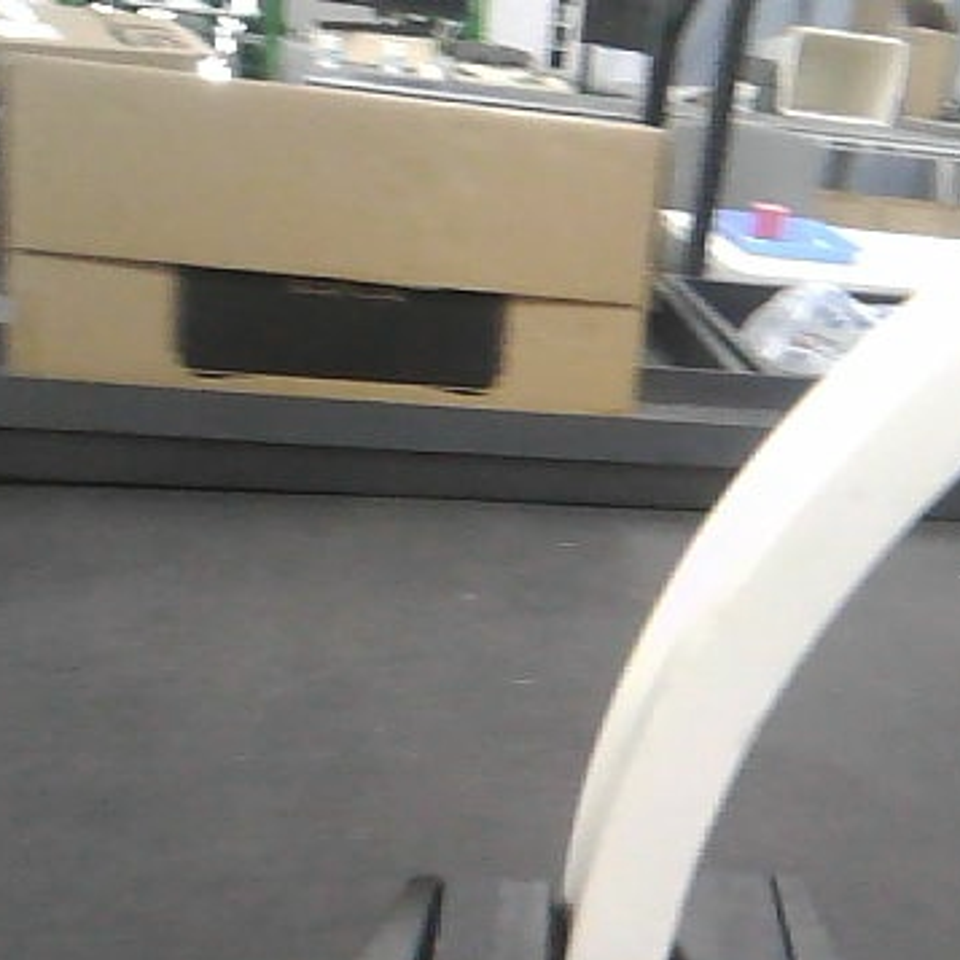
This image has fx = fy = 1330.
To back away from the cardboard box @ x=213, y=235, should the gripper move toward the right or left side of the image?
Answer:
right
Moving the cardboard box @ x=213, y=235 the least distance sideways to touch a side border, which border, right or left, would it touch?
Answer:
left
